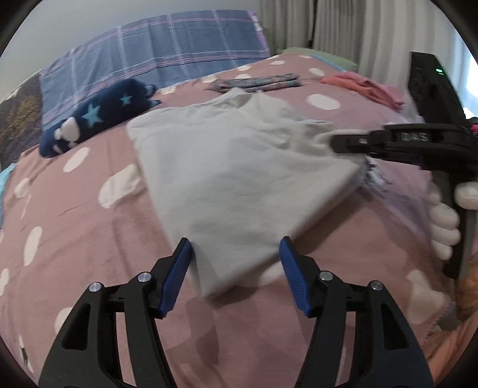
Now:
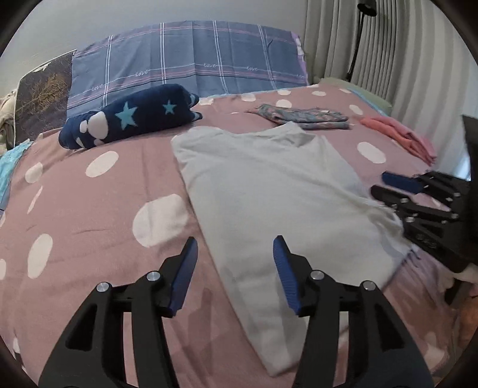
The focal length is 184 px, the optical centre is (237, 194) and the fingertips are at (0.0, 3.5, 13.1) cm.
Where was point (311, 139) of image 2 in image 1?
[250, 98]
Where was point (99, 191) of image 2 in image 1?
[75, 180]
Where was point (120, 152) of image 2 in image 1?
[90, 146]
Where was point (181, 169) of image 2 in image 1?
[133, 144]
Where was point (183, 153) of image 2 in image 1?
[134, 131]
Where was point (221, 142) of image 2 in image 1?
[167, 116]
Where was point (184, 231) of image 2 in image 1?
[136, 189]
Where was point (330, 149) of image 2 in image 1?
[271, 103]
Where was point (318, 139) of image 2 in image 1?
[256, 96]
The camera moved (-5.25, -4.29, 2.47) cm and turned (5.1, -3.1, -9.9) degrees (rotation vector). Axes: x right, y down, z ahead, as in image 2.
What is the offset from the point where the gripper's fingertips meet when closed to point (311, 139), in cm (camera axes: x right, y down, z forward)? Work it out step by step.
In image 1: (250, 98)
Lens distortion: too large to triangulate
Depth by eye ~ 27.1 cm
Right of the camera ~ 11.9 cm
Down from the camera ~ -8.8 cm
Offset = (right, down, depth) - fingertips = (11.9, -8.8, 27.1) - (0.0, 3.5, 13.1) = (11.9, -12.3, 14.0) cm
Between the fingers? no
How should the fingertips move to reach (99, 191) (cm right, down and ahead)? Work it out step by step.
In image 1: (75, 180)
Lens distortion: too large to triangulate
Depth by eye ~ 19.7 cm
Right of the camera ~ -18.6 cm
Down from the camera ~ -0.4 cm
Offset = (right, down, depth) - fingertips = (-18.6, -0.4, 19.7) - (0.0, 3.5, 13.1) = (-18.6, -3.9, 6.6) cm
Between the fingers? no
